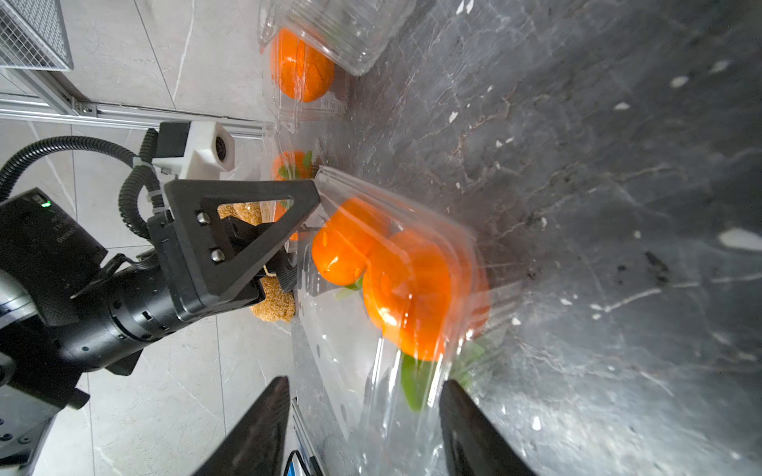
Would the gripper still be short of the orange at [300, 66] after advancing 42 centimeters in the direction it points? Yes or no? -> no
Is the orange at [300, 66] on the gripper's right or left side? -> Left, as far as I can tell.
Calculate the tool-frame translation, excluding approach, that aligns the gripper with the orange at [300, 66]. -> It's 6.3 centimeters left and 11.0 centimeters up in the gripper's frame.
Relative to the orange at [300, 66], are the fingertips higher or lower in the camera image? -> The fingertips are lower in the camera image.
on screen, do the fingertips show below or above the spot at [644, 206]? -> In the photo, the fingertips are below the spot at [644, 206].
